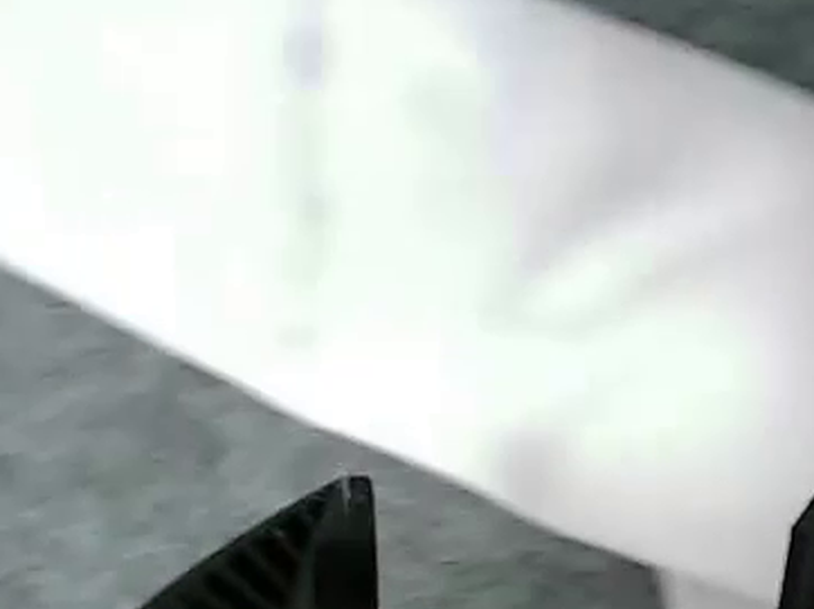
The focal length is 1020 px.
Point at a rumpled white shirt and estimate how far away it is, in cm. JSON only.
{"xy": [462, 246], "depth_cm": 19.0}
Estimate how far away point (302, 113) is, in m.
0.180
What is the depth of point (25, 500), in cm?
22.1
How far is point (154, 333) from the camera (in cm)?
20.1
